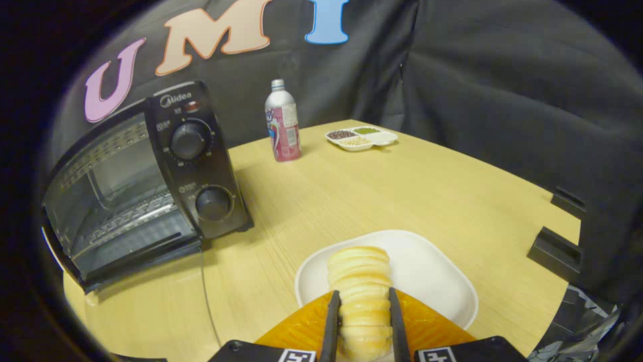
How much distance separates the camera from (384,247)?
0.20 m

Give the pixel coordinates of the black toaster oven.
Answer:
(154,179)

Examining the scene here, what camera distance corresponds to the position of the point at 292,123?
1.499 feet

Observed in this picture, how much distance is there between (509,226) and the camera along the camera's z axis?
0.643 ft

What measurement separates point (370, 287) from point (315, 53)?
782 millimetres

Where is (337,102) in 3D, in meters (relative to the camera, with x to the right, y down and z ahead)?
(0.048, -0.341, 0.780)

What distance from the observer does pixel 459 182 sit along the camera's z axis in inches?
12.08

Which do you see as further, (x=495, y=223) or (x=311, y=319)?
(x=495, y=223)

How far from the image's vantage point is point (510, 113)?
0.52 m

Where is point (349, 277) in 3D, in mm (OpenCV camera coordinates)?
(17, 75, 136)

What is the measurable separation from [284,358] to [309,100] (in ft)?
2.57

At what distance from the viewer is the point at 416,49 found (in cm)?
72.2

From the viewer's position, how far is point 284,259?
215 mm

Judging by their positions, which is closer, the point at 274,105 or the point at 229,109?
the point at 274,105

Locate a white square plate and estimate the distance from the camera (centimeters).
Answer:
(432, 273), 15.6 centimeters

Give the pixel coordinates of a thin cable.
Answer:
(207, 307)

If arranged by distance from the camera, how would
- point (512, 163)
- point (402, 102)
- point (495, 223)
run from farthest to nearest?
1. point (402, 102)
2. point (512, 163)
3. point (495, 223)

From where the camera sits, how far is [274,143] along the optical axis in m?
0.47

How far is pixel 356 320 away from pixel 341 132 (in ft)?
1.77

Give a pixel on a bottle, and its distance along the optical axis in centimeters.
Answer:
(282, 123), 44.8 centimeters

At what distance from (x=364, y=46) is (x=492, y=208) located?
79.3 centimetres
